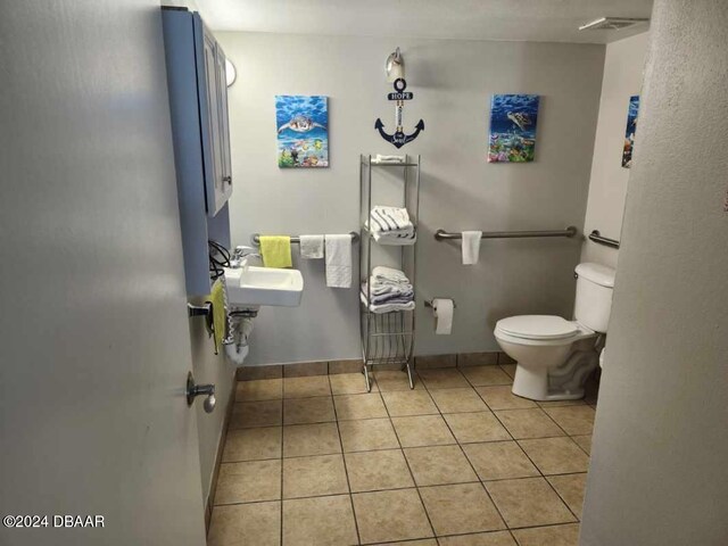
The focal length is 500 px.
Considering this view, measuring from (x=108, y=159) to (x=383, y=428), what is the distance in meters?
2.30

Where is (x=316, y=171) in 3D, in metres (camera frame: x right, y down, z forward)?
(-0.28, -0.60, 2.96)

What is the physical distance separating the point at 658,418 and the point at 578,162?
2.45m

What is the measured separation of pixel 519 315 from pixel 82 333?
3.10m

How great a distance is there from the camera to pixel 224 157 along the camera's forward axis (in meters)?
1.82

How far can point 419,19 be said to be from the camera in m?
2.46

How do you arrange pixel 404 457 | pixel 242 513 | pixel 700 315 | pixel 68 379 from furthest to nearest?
pixel 404 457 > pixel 242 513 > pixel 700 315 > pixel 68 379

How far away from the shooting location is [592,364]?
3.10m

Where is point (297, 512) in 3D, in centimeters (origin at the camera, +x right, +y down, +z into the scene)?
(-28, 100, 209)

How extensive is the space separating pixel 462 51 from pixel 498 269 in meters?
1.36

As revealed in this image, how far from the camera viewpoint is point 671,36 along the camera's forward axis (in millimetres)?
1066

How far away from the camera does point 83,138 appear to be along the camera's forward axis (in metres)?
0.62

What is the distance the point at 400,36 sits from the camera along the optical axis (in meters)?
2.83

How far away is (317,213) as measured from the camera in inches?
119

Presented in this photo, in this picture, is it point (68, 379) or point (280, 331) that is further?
point (280, 331)

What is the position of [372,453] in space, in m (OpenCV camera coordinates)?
(0.04, 0.90, 2.49)

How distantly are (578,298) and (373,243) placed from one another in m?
1.29

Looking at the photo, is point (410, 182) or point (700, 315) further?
point (410, 182)

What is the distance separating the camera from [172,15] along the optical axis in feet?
4.25

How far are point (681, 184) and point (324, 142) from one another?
7.07 ft

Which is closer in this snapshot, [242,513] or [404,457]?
[242,513]

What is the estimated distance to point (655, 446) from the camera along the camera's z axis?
111 cm

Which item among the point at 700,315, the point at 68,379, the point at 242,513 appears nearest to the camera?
the point at 68,379
